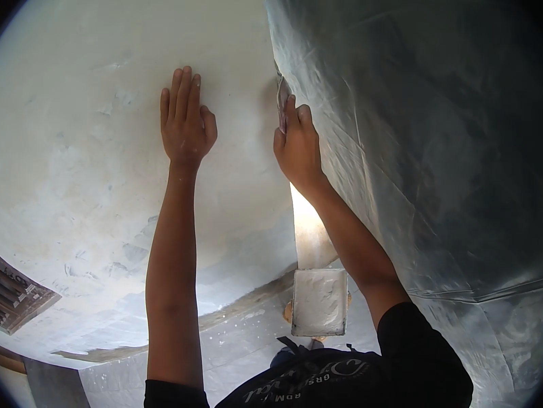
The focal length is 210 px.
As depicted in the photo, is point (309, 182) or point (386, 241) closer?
point (309, 182)

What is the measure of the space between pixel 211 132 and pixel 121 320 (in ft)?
3.153

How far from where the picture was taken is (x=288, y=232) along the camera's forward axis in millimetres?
761

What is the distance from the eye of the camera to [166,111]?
275 millimetres

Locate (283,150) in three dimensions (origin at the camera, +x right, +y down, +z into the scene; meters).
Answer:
(0.019, -0.083, 0.315)

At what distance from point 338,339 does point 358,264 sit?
1.238 meters

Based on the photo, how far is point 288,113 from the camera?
30.8 cm

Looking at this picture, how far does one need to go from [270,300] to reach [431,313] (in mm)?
1264

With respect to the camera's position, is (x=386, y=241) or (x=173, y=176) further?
(x=386, y=241)

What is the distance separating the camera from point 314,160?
320 millimetres

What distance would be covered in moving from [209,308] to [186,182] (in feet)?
3.100

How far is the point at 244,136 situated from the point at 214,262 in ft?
1.528

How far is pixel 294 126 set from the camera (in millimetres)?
298

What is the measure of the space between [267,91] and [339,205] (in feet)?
0.794

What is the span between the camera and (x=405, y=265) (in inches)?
14.78

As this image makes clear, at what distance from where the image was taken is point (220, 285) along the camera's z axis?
0.856 metres

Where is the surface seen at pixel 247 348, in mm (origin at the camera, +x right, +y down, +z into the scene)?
(-173, 1024, 1221)

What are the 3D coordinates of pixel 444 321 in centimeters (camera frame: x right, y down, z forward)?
(35.0, 23.3, 25.8)

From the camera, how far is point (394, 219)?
0.345 meters

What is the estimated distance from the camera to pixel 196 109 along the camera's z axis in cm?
27.6
